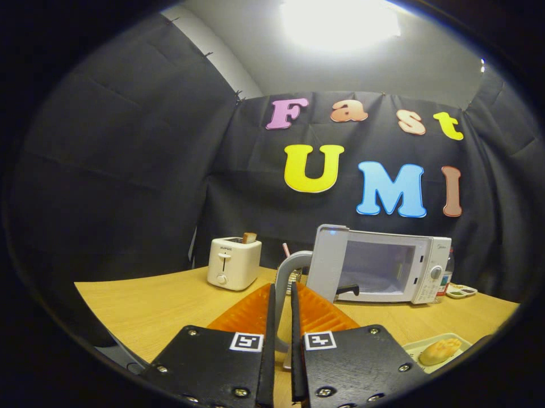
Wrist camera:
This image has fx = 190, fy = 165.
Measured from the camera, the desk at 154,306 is 24.3 centimetres away.
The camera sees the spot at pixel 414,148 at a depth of 71.0 centimetres.
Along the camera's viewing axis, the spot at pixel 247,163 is 98.9 centimetres out.
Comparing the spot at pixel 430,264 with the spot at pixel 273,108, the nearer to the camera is the spot at pixel 430,264.
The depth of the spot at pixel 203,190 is 100.1 centimetres.
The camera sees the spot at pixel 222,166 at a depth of 102.7 centimetres.
